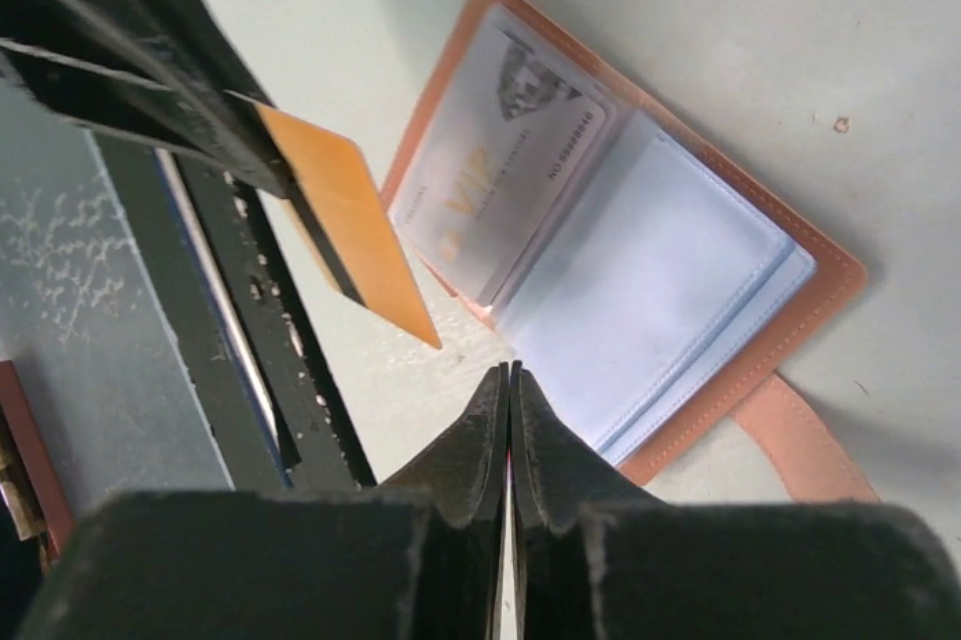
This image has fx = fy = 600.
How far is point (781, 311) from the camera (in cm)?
17.3
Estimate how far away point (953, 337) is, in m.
0.15
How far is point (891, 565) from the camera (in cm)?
3.1
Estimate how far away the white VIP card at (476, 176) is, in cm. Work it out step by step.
True size ≈ 9.0 cm
Opposite edges: (424, 255), (557, 57)
Apparent size = sqrt((557 - 424)^2 + (255 - 57)^2) = 239 px
Distance = focal length * true size / apparent size = 600 * 9.0 / 239 = 22.6 cm
